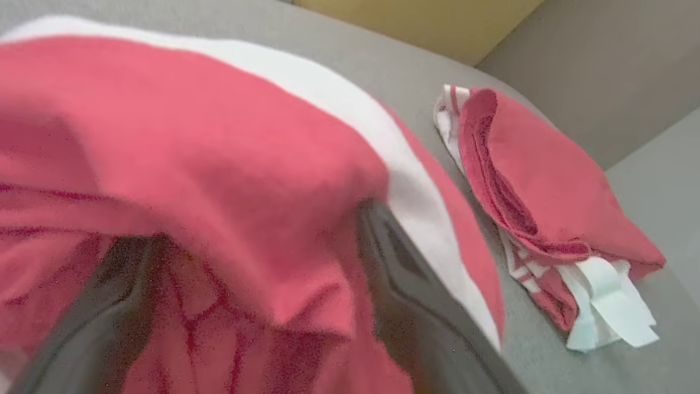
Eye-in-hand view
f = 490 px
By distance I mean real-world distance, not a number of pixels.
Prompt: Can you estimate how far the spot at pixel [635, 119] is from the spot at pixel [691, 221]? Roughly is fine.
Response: 24 centimeters.

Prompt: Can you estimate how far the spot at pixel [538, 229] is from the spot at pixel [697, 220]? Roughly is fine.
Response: 71 centimeters.

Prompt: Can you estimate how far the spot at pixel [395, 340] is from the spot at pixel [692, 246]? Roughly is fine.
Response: 95 centimeters.

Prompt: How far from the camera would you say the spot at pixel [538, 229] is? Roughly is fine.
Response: 30 centimeters.

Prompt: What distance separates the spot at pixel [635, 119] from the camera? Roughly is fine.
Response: 75 centimeters.

